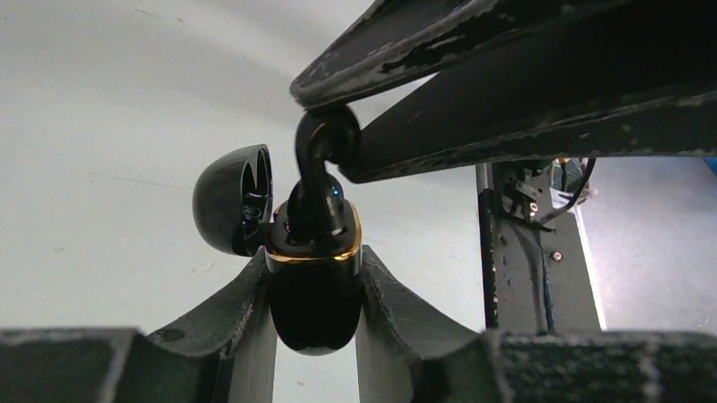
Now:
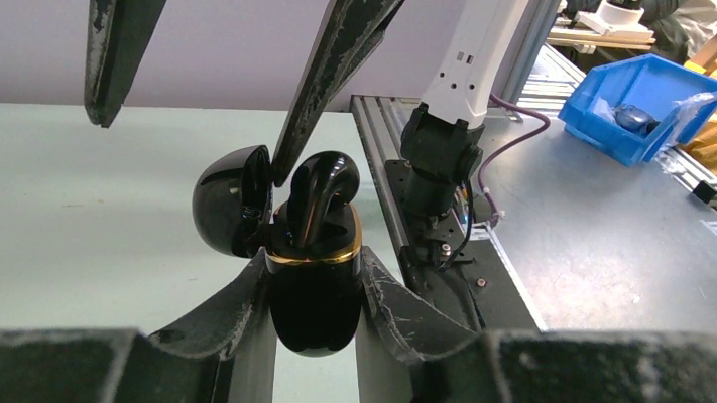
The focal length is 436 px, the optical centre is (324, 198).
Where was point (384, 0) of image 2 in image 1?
moved
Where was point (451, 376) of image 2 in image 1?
on the gripper
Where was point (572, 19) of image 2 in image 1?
out of view
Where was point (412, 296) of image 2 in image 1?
on the gripper
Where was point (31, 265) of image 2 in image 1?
[94, 65]
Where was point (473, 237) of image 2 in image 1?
[558, 205]
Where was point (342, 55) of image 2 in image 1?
moved
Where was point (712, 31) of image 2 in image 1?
out of view
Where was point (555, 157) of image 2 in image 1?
hidden
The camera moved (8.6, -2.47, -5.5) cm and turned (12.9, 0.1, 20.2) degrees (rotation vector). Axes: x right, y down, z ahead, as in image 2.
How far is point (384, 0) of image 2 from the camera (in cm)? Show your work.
Match in image 1: it moved, so can't triangulate
Depth by eye: about 11.0 cm
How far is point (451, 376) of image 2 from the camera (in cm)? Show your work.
Match in image 1: it moves with the camera, so can't triangulate
Depth by eye: about 4.3 cm
